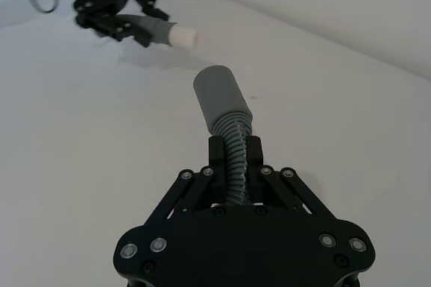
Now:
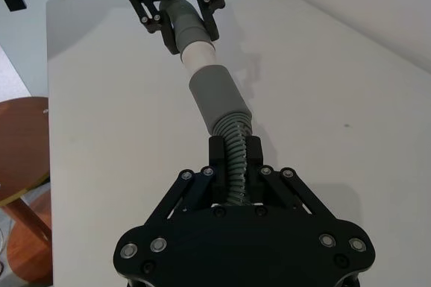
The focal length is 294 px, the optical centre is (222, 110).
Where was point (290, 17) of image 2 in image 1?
[188, 5]
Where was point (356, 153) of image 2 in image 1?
[261, 122]
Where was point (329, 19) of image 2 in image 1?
[226, 2]
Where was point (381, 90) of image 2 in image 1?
[279, 60]
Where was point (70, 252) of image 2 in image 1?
out of view
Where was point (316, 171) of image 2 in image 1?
hidden
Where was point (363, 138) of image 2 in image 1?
[267, 107]
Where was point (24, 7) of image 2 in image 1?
out of view
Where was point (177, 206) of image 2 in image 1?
on the gripper
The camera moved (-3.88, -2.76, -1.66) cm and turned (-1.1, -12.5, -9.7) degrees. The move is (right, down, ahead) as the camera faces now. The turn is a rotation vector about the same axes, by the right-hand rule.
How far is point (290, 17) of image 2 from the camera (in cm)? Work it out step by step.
Match in image 1: (188, 5)
Lens distortion: small
Without the rotation = (188, 5) rotated by (1.1, 12.5, 9.7) degrees = (271, -1)
Parallax in x = 271 - 290 = -19 px
Pixels from centre = 271 - 222 = 49 px
Depth = (focal length * move right - pixels from centre * move ahead) / parallax = (294 * (-3.88) - 49 * (-1.66)) / (-19) = (-1140.72 - (-81.34)) / (-19) = -1059.38 / (-19) = 55.8 cm
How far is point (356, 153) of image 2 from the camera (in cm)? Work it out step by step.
Match in image 1: (261, 122)
Lens distortion: small
Without the rotation = (261, 122) rotated by (1.1, 12.5, 9.7) degrees = (327, 129)
Parallax in x = 327 - 356 = -29 px
Pixels from centre = 327 - 222 = 105 px
Depth = (focal length * move right - pixels from centre * move ahead) / parallax = (294 * (-3.88) - 105 * (-1.66)) / (-29) = (-1140.72 - (-174.3)) / (-29) = -966.42 / (-29) = 33.3 cm
